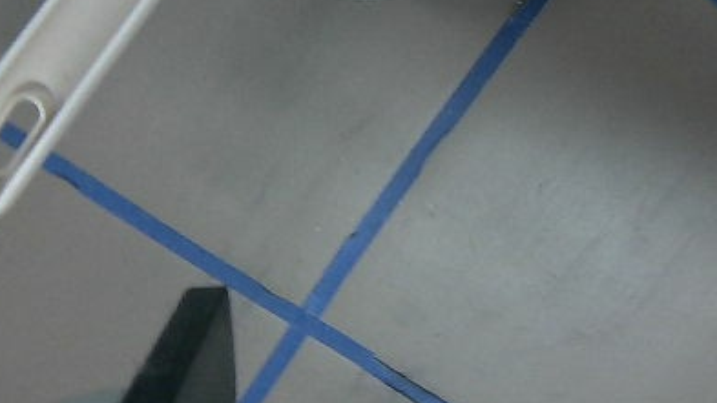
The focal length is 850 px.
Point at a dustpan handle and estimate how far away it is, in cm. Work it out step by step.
Location: (39, 86)
Opposite edges: (16, 38), (88, 92)
Size in the image = √((88 − 16)² + (92 − 38)²) = 90 px
Real size ≈ 3.0 cm
Distance from the camera = focal length × real size / size in the image = 850 × 3.0 / 90 = 28.3 cm
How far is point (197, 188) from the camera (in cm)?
40.0
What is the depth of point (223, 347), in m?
0.139
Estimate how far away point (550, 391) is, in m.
0.422
